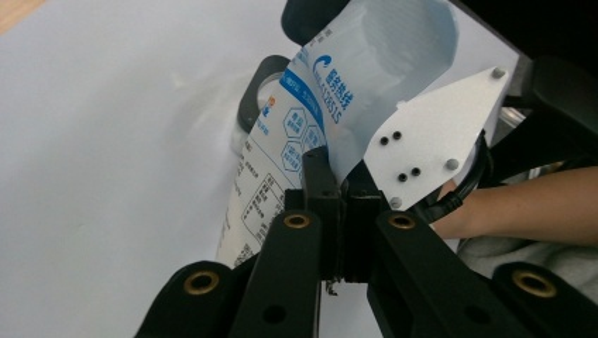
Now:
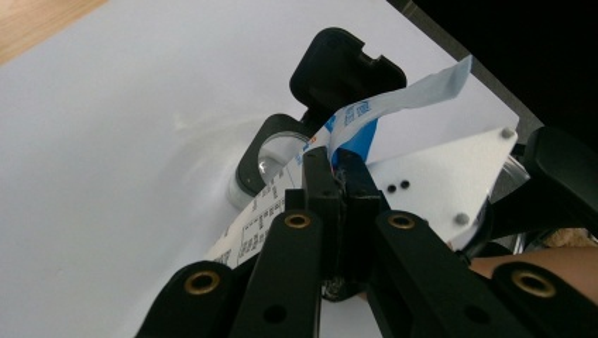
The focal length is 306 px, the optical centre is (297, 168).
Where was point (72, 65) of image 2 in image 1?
[65, 32]
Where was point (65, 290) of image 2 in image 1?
[89, 243]
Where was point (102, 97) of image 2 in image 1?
[98, 62]
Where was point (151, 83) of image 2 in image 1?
[145, 45]
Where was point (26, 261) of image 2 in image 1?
[48, 218]
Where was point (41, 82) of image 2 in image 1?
[37, 51]
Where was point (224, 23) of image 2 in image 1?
out of view
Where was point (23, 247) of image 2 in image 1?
[44, 206]
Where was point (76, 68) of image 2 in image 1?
[69, 35]
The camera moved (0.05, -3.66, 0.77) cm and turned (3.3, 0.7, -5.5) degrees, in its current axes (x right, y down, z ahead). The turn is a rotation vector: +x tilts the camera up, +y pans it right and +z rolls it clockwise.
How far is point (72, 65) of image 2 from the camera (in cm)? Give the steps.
In image 1: (65, 32)
Lens distortion: small
Corrected for the turn = (65, 32) rotated by (-3.3, -0.7, 5.5) degrees = (78, 30)
Disparity in y = 30 - 65 = -35 px
Pixels from centre = 30 - 168 = -138 px
Depth = (focal length * move down - pixels from centre * move ahead) / disparity = (306 * (-3.66) - (-138) * 0.77) / (-35) = (-1119.96 - (-106.26)) / (-35) = -1013.7 / (-35) = 29.0 cm
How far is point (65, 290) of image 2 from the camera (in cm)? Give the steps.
In image 1: (89, 243)
Lens distortion: small
Corrected for the turn = (89, 243) rotated by (-3.3, -0.7, 5.5) degrees = (73, 242)
Disparity in y = 242 - 290 = -48 px
Pixels from centre = 242 - 168 = 74 px
Depth = (focal length * move down - pixels from centre * move ahead) / disparity = (306 * (-3.66) - 74 * 0.77) / (-48) = (-1119.96 - 56.98) / (-48) = -1176.94 / (-48) = 24.5 cm
